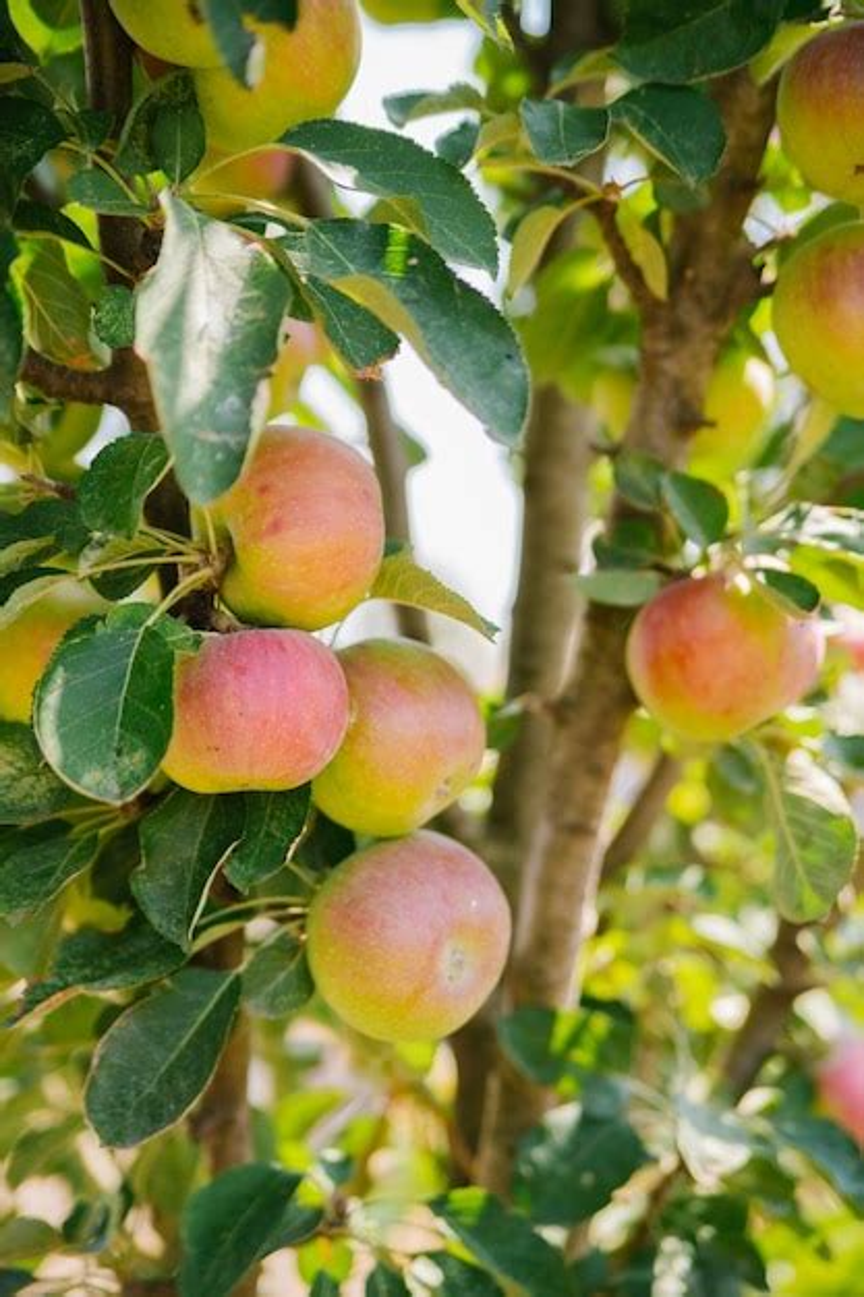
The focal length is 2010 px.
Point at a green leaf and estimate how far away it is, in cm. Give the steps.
Position in the image: (224, 342)
Edges: (206, 502), (208, 218)
Span in the image = sqrt((208 - 206)^2 + (502 - 218)^2) = 284 px
Actual span ≈ 8.4 cm
Distance from the camera = focal length * actual span / span in the image = 2010 * 8.4 / 284 = 59.5 cm
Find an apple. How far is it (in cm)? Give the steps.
Position in the image: (409, 937)
Edges: (347, 1022), (471, 852)
Span in the image = sqrt((471 - 347)^2 + (1022 - 852)^2) = 210 px
Actual span ≈ 8.3 cm
Distance from the camera = focal length * actual span / span in the image = 2010 * 8.3 / 210 = 79.4 cm
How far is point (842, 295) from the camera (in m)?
0.846
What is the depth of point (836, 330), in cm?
85.0
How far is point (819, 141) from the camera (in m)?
0.824
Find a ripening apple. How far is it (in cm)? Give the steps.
Position in the image: (301, 531)
Edges: (286, 624), (313, 431)
Span in the image = sqrt((313 - 286)^2 + (624 - 431)^2) = 195 px
Actual span ≈ 7.0 cm
Distance from the camera = focal length * actual span / span in the image = 2010 * 7.0 / 195 = 72.2 cm
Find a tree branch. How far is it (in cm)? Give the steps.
Position in the image: (603, 635)
Edges: (487, 1182), (744, 71)
Span in the image = sqrt((744 - 487)^2 + (1182 - 71)^2) = 1140 px
Actual span ≈ 56.1 cm
Distance from the camera = focal length * actual span / span in the image = 2010 * 56.1 / 1140 = 98.9 cm
